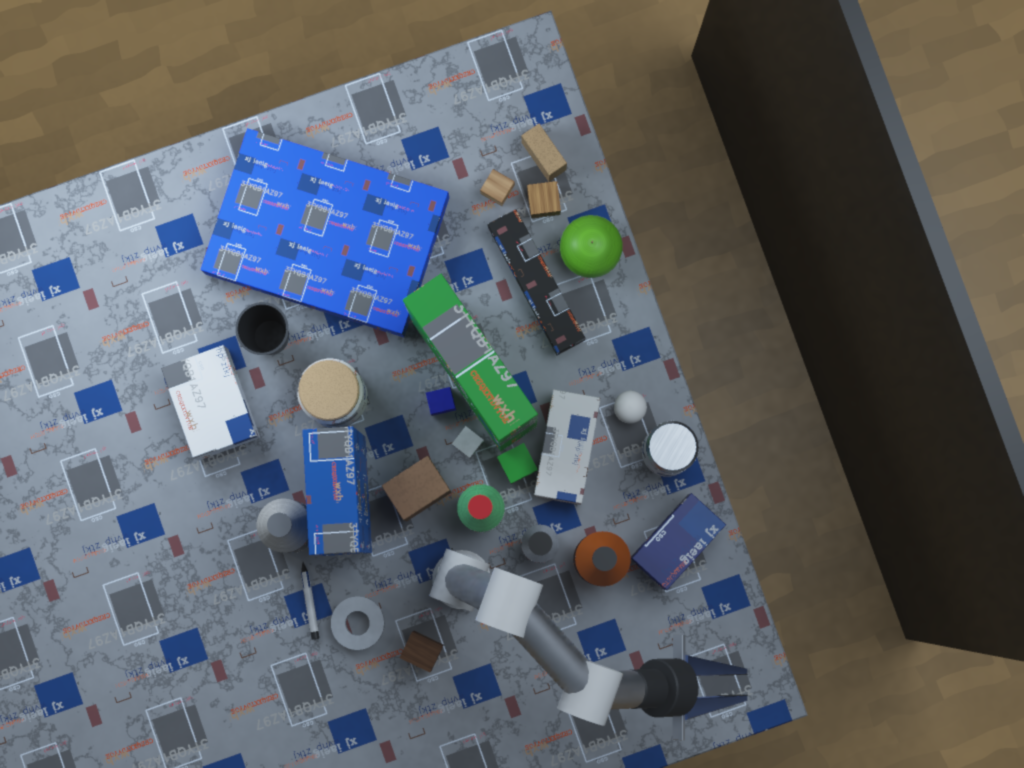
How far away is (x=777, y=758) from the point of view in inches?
149.18

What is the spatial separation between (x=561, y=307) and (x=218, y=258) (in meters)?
0.448

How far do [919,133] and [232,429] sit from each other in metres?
1.385

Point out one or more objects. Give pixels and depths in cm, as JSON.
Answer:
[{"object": "can", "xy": [670, 448], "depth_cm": 298.2}, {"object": "cube", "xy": [497, 187], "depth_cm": 309.8}]

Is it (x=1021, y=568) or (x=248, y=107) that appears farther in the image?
(x=248, y=107)

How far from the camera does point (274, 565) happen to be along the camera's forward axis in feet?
10.154

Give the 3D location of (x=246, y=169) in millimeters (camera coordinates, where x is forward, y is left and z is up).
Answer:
(3082, 344, 278)

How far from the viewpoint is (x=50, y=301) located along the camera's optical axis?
122.93 inches

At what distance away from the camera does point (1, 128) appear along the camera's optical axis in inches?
152.44

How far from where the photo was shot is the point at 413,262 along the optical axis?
3072mm

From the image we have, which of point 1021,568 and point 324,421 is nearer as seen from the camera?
point 1021,568

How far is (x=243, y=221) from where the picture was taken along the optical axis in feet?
10.094

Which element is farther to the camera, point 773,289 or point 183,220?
point 773,289

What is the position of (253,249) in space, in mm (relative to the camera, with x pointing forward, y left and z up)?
(3074, 334, 174)

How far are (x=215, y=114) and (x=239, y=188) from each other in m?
0.824

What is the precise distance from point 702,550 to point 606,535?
14.3 centimetres

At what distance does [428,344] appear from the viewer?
10.058ft

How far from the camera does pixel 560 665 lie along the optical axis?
2.669m
